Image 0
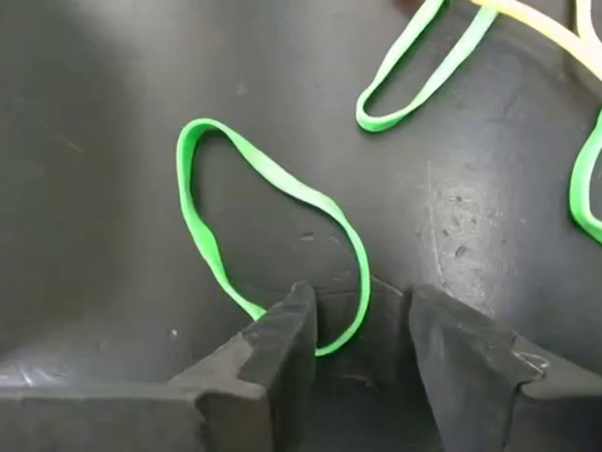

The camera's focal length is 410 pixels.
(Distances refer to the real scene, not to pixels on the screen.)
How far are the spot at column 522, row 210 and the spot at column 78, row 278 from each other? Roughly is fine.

5 inches.

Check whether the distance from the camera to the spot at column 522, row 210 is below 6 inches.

Yes.

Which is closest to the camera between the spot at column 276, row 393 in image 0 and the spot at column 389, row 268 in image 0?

The spot at column 276, row 393 in image 0.

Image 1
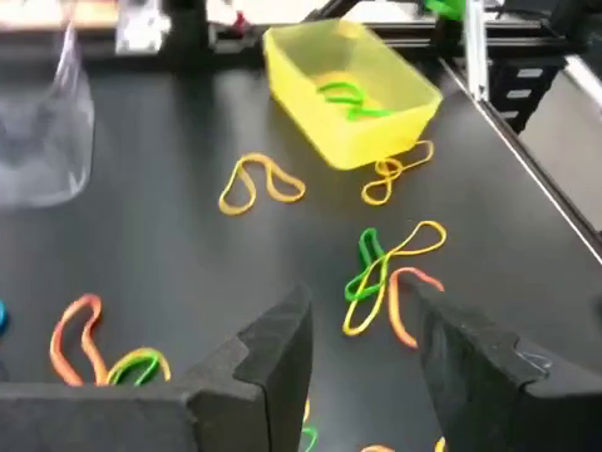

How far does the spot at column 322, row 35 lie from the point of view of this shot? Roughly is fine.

19 inches.

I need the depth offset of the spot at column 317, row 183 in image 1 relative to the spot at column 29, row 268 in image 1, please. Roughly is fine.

3 inches.

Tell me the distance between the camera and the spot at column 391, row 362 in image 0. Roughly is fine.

4 inches.

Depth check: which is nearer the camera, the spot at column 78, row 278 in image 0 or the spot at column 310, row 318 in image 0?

The spot at column 310, row 318 in image 0.

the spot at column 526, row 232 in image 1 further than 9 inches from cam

Yes.

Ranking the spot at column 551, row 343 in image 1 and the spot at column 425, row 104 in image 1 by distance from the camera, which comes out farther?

The spot at column 425, row 104 in image 1.

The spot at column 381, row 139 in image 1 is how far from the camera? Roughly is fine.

16 inches.

